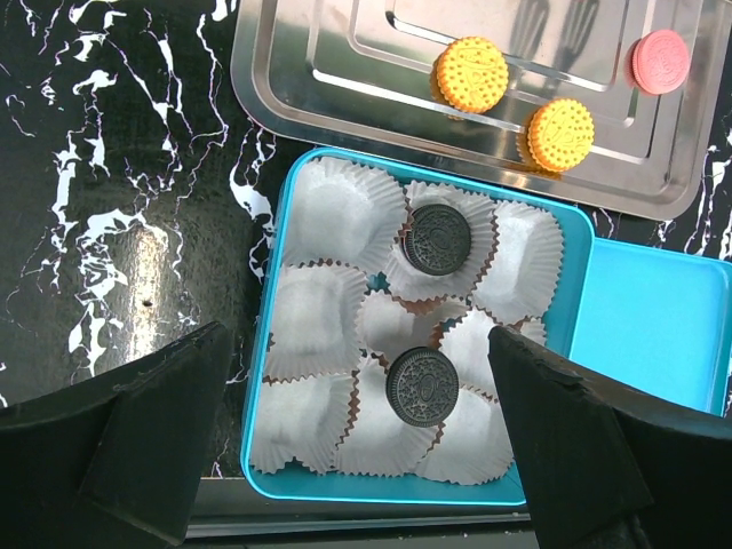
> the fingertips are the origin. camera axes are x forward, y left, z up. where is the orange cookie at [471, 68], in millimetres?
(134, -68, 154)
